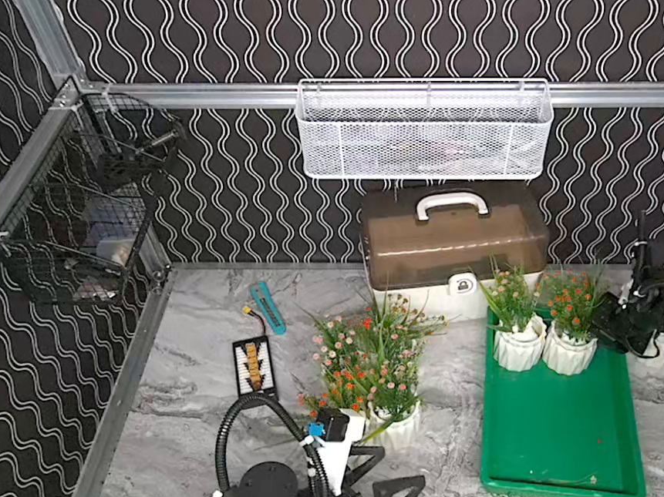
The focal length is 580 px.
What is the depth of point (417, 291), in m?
1.00
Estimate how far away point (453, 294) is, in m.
1.02
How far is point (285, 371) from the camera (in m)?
1.06
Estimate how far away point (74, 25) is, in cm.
87.5
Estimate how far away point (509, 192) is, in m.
1.06
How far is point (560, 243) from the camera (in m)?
1.22
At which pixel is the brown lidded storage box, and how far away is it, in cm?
(436, 244), 96.8 cm
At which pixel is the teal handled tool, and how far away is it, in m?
(277, 319), 1.128 m
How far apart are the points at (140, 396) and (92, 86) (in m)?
0.52
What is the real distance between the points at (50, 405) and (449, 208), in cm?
72.9
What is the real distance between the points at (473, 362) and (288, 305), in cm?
39.2
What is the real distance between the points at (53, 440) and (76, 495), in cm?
11.4
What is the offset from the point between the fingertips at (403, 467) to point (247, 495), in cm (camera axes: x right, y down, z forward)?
-15.0, -1.3, -16.7
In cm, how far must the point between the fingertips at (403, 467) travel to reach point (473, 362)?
38.9
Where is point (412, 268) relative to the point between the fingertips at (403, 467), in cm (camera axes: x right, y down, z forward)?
1.6, -28.6, 35.2
